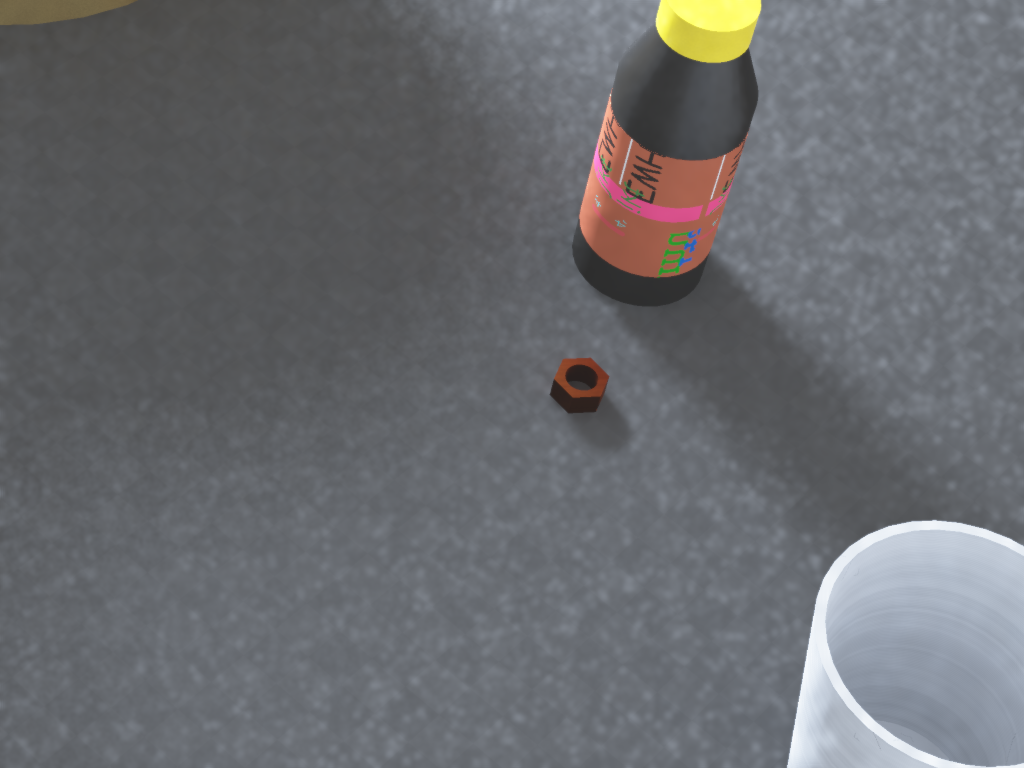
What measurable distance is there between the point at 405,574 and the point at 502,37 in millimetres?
243

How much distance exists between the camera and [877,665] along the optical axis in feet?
2.469

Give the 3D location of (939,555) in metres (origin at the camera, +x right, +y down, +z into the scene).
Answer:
(0.120, 0.048, 0.723)

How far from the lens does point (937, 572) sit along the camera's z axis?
0.728m

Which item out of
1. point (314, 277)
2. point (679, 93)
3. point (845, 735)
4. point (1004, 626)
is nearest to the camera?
point (845, 735)

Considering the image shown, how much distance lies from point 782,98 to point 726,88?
0.147m

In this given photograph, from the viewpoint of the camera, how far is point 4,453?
0.786 metres

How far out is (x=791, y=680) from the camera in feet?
2.556

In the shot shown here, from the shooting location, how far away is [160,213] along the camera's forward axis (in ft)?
2.815

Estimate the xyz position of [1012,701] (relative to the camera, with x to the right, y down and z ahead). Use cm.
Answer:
(14.3, 9.0, 73.6)

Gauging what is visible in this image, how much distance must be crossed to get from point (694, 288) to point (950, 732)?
0.188 meters

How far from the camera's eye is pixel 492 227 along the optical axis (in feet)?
2.879

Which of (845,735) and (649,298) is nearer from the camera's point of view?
(845,735)

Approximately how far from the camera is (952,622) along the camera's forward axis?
2.425 ft

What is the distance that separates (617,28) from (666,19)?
16.4cm

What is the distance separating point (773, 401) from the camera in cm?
84.8

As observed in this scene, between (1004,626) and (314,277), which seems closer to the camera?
(1004,626)
